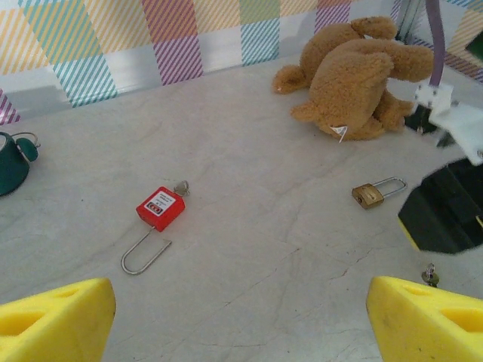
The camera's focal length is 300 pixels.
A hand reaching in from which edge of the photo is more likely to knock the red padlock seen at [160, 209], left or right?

left

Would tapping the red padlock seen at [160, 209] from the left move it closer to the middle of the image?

yes

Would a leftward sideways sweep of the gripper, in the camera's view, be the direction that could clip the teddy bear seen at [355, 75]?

no

